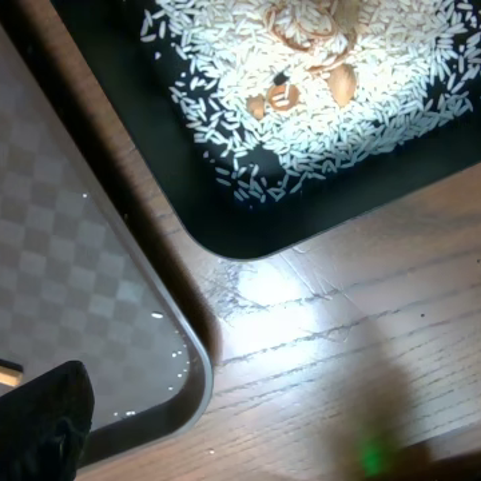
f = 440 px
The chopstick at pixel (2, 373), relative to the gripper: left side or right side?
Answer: Left
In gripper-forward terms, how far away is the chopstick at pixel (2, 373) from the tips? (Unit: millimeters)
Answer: 113 mm
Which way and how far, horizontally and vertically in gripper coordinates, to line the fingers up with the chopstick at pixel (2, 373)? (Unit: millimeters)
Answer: Left: 164 mm; down: 96 mm
